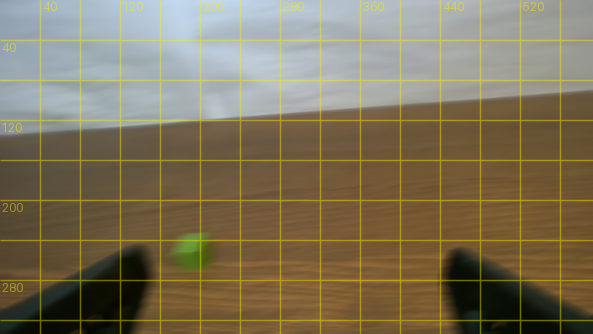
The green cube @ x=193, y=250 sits 23.7 cm from the gripper's fingertips.
